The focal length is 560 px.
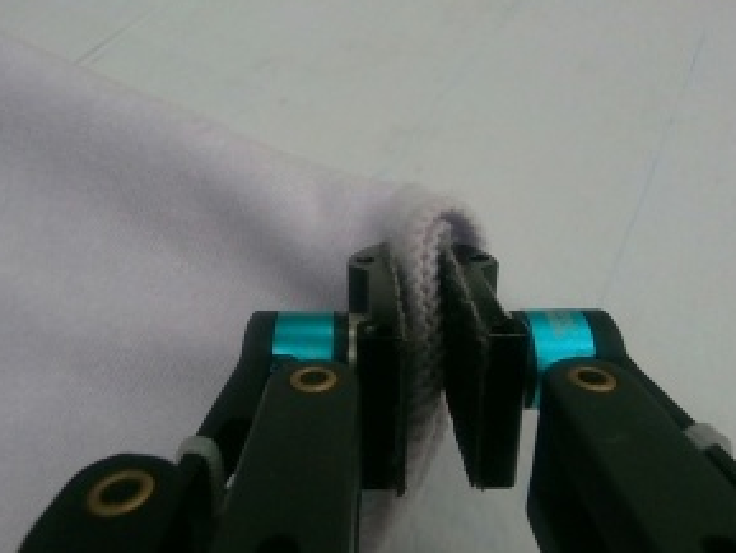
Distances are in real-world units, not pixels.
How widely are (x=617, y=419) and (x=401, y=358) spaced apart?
0.029 meters

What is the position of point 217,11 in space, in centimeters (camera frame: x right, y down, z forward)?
(-6.2, -10.9, 22.6)

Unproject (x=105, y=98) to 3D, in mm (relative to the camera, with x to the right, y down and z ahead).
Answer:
(-76, -52, 159)

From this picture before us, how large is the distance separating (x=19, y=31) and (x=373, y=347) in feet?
0.756

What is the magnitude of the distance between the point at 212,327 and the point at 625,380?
0.098 metres

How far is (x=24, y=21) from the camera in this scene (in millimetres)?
227

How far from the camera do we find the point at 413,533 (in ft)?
0.371

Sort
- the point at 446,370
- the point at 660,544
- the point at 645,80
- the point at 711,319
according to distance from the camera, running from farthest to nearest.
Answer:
the point at 645,80
the point at 711,319
the point at 446,370
the point at 660,544

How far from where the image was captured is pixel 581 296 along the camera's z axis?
0.144m

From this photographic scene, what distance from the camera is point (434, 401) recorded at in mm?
91

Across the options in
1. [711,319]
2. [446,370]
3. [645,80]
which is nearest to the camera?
[446,370]

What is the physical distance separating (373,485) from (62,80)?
6.05 inches

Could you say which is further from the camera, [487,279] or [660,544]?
[487,279]

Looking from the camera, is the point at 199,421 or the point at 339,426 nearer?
the point at 339,426

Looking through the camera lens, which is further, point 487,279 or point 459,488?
point 459,488

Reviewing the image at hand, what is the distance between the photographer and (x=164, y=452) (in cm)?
12.3

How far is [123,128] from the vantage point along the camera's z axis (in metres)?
0.151

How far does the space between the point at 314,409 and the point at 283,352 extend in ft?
0.058

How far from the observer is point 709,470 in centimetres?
5.5

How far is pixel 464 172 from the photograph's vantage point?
17.0cm

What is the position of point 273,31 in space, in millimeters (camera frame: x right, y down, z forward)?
(-37, -96, 216)

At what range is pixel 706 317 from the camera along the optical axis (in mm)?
140

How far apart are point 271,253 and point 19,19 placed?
183mm
